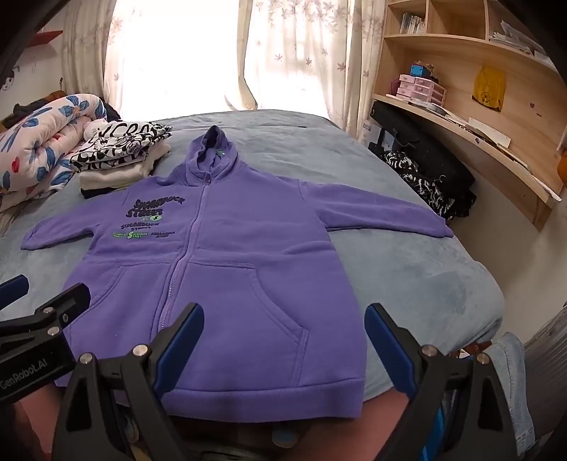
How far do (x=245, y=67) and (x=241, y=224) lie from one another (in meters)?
1.19

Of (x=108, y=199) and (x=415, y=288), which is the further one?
(x=108, y=199)

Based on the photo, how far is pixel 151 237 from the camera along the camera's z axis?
34.8cm

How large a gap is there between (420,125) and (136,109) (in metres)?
1.77

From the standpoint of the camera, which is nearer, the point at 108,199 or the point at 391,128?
the point at 108,199

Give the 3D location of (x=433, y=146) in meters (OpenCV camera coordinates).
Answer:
(0.712, -0.466, 0.770)

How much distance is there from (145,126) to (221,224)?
0.54 m

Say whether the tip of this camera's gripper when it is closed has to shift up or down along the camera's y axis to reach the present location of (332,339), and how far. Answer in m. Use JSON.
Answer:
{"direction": "down", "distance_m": 0.071}

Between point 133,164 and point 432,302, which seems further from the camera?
point 133,164

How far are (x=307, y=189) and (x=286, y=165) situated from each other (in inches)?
6.55

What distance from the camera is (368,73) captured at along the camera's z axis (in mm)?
1029

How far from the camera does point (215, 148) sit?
2.114 feet

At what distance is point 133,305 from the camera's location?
0.23 m

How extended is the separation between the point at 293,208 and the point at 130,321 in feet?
1.19

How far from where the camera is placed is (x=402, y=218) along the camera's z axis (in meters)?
0.46

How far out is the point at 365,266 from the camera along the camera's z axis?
348 mm

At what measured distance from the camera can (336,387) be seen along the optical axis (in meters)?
0.19

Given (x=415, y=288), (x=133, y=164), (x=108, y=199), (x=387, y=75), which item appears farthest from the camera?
(x=387, y=75)

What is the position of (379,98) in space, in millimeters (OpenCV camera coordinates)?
(581, -885, 1004)

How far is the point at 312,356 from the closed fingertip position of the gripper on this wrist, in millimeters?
120

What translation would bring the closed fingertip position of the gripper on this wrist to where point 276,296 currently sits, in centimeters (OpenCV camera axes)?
(-1.0, 3.1, 14.6)

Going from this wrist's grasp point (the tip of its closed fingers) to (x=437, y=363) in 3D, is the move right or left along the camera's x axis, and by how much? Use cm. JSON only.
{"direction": "right", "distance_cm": 5.7}

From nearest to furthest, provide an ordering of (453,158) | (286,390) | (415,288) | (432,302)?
(286,390) < (432,302) < (415,288) < (453,158)

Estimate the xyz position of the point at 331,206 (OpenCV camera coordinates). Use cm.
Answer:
(10.3, -8.2, 46.0)

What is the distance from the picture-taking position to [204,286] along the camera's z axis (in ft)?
0.89

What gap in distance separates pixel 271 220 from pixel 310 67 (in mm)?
1315

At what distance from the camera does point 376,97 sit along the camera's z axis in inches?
40.76
